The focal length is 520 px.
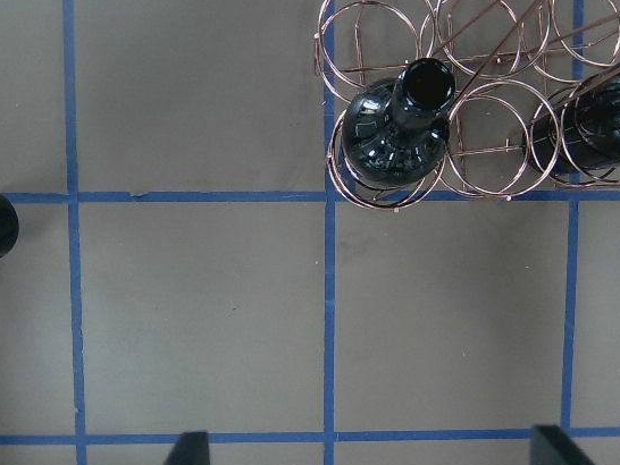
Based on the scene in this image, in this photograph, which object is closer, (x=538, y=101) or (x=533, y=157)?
(x=533, y=157)

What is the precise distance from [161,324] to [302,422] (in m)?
0.169

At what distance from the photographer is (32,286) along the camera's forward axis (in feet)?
1.685

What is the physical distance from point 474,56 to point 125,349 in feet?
1.440

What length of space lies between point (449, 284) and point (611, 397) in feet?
0.672

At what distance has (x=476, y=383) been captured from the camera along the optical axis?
51.5cm

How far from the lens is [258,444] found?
1.713 feet

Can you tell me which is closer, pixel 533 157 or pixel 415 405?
pixel 533 157

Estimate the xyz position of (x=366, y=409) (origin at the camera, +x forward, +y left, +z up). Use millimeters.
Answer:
(518, -56, -177)

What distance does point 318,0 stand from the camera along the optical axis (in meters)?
0.494

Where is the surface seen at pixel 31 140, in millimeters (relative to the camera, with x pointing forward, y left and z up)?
(505, 262, 87)

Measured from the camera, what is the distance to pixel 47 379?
0.519 meters

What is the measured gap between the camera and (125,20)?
0.497 m

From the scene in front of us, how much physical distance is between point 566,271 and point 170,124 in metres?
0.409

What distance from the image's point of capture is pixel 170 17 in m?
0.496

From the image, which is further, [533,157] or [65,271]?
[65,271]

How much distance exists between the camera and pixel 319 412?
0.519 metres

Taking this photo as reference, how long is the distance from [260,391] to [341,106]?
29.0 centimetres

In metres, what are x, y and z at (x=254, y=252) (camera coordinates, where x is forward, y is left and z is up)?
(0.510, 0.053, -0.019)

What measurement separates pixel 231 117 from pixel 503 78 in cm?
24.5

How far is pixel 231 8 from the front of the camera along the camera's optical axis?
495mm
